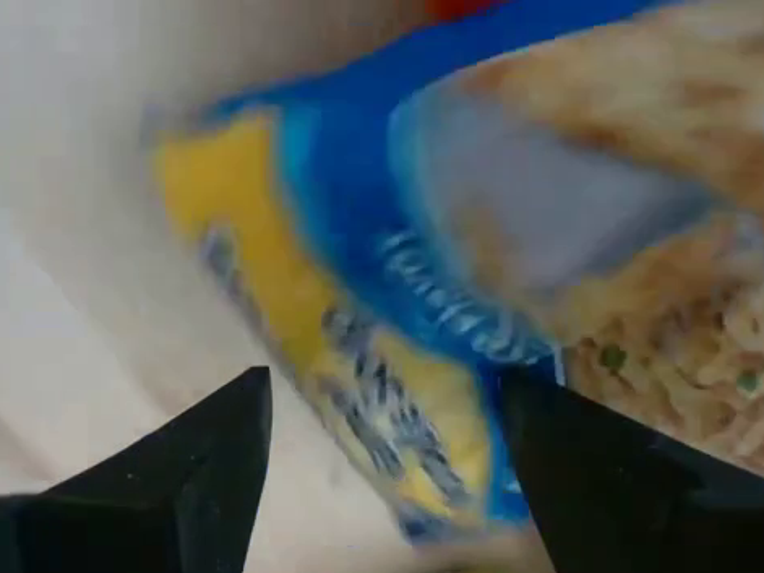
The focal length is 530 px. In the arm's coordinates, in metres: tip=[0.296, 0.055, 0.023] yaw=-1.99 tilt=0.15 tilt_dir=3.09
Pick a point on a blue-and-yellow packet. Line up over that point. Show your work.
Blue-and-yellow packet: at (477, 276)
Where the gripper would land: (395, 384)
Offset right in the image ≈ 0.014 m
Offset up in the image ≈ 0.024 m
Image right, in the arm's axes = (cos(yaw), sin(yaw)) = (cos(-1.99), sin(-1.99)) = (-0.407, -0.913)
Image up, in the arm's axes = (-sin(yaw), cos(yaw)) = (0.913, -0.407)
Move = offset right * image right + offset up * image up = 0.014 * (-0.407, -0.913) + 0.024 * (0.913, -0.407) = (0.016, -0.023) m
New position = tip + move = (0.296, 0.055) + (0.016, -0.023) = (0.312, 0.032) m
Distance to move = sqrt(0.016^2 + (-0.023)^2) = 0.028 m
Already lined up (within 0.02 m)? 0.028 >= 0.02, so no
